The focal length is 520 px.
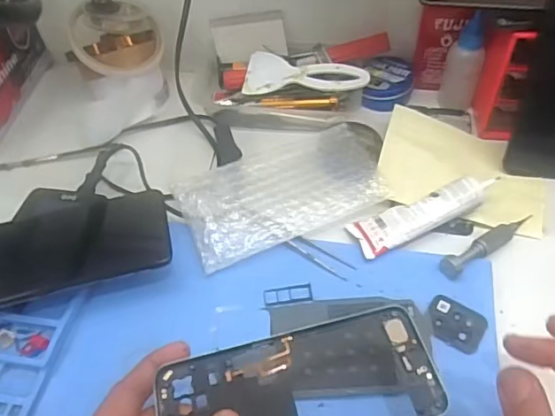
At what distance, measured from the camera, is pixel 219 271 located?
1.348 ft

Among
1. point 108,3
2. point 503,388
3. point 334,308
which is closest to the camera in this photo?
point 503,388

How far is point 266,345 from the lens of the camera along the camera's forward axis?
331 mm

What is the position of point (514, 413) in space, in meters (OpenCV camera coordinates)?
(0.118, 0.102, 0.252)

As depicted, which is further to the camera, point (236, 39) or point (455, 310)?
point (236, 39)

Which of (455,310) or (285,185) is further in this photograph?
(285,185)

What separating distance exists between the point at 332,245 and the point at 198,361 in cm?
15.0

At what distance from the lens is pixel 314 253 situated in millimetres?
421

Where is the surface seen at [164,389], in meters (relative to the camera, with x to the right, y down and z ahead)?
(-0.067, 0.109, 0.314)

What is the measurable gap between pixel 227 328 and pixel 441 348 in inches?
6.11

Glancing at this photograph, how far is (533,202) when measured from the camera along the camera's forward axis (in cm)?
45.7

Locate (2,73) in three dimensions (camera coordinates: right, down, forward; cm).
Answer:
(-27.2, -13.3, 53.0)

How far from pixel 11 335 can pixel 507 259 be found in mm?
387

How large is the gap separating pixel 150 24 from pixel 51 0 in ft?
0.448

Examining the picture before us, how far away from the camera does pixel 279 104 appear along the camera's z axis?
0.538 m

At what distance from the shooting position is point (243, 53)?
1.854 ft

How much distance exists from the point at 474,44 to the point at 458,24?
0.029m

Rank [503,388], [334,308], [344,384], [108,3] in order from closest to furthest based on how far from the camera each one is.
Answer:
[503,388]
[344,384]
[334,308]
[108,3]

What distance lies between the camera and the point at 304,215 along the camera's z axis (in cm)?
42.7

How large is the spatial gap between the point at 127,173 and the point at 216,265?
0.154 metres

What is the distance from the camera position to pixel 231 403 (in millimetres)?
311

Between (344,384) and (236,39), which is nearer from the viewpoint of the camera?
(344,384)

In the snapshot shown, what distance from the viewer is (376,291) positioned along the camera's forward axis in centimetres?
39.7
